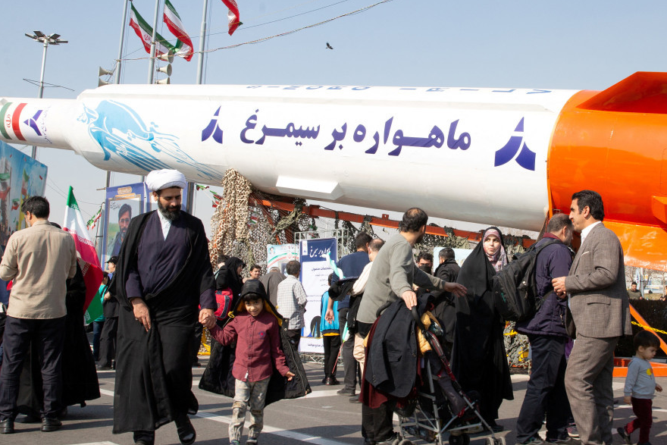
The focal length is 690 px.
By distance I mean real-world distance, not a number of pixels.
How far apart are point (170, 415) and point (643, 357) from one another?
138 inches

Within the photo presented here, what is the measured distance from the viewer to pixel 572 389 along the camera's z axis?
4320 mm

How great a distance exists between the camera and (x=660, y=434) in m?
5.45

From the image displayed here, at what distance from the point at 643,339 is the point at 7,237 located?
838 centimetres

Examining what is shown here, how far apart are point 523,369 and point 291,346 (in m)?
5.79

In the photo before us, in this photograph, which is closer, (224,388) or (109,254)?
(224,388)

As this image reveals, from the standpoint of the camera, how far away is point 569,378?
4350 millimetres

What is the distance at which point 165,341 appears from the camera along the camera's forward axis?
15.4ft

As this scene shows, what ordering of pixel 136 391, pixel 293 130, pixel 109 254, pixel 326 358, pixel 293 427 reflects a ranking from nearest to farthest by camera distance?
1. pixel 136 391
2. pixel 293 427
3. pixel 326 358
4. pixel 293 130
5. pixel 109 254

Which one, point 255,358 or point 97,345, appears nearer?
point 255,358

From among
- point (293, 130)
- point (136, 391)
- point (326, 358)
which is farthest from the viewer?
point (293, 130)

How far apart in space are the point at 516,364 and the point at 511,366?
9 centimetres

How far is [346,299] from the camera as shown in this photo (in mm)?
7901

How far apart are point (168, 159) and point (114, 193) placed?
12.4ft

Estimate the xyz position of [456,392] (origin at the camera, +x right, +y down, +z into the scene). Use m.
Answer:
(0.82, 1.14, 4.59)

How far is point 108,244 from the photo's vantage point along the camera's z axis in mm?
14868

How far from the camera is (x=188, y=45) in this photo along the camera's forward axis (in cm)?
1927

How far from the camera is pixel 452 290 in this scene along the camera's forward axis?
15.8ft

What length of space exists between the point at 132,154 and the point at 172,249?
7.66 metres

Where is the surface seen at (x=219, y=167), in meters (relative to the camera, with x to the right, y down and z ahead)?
(-1.89, -0.90, 11.50)

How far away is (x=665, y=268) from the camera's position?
750 cm

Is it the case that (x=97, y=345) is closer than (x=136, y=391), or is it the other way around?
(x=136, y=391)

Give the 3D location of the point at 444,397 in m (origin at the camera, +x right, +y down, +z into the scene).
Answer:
(0.77, 1.21, 4.73)
